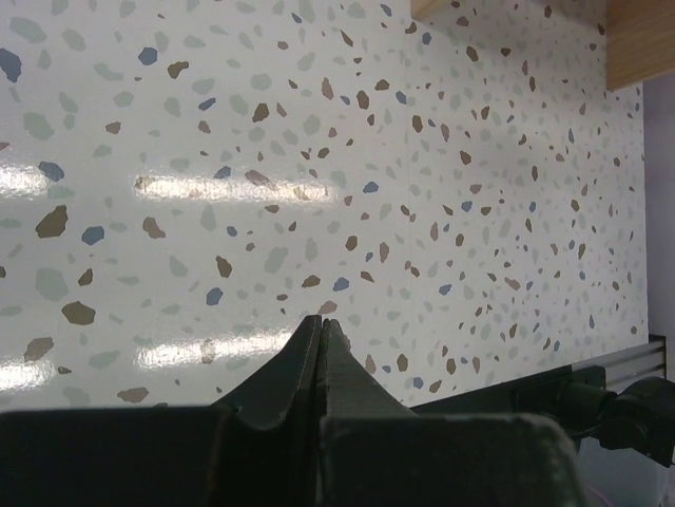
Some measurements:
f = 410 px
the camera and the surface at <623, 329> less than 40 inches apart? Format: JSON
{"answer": true}
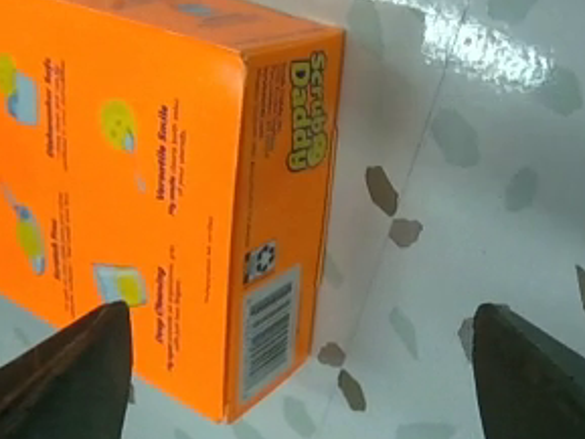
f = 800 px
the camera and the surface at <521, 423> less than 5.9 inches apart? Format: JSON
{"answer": true}
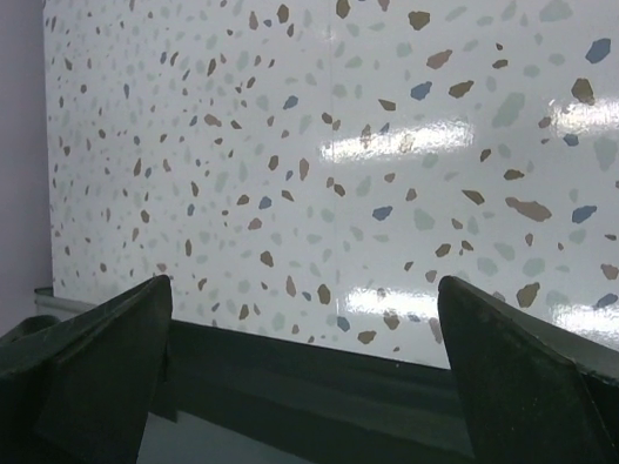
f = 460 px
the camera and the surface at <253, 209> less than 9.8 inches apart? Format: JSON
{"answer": false}
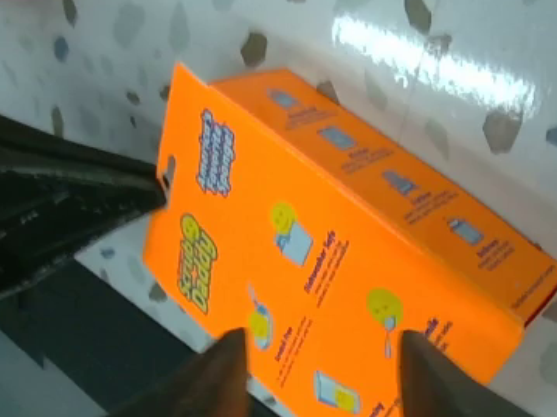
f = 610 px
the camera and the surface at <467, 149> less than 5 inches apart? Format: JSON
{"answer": false}
